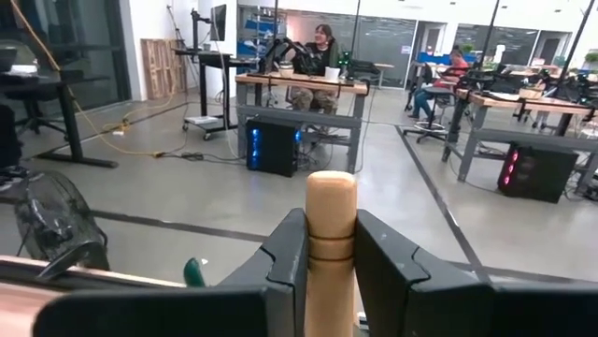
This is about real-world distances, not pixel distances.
Could you work out the distance between the point at (563, 106) and the point at (300, 292)? A rough figure will do.
3.3 metres.
Does the point at (552, 206) appear closer to the camera than the point at (79, 223) in this picture? True or false?
False.
Work out how far the point at (563, 106) is from the camera's viewpoint. A rough figure will do.
2.5 metres.
How far does the camera sit from the point at (89, 113)? A rough figure will do.
4.2 metres.
Which is closer: the point at (300, 292), the point at (25, 72)?
The point at (300, 292).
Depth of the point at (440, 236) from the viewer? A rough figure will do.
2.1 metres.
